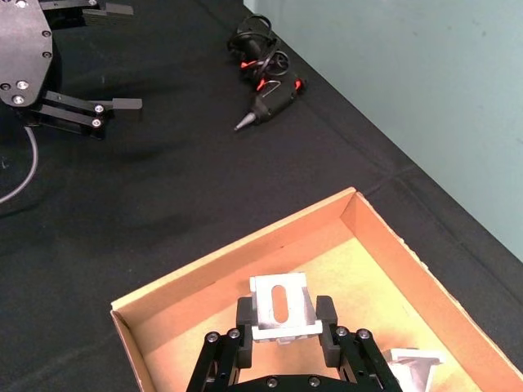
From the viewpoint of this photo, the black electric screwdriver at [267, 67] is 35.7cm away.
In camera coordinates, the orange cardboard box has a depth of 27.7cm.
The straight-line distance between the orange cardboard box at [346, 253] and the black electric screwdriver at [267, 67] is 21.9cm.
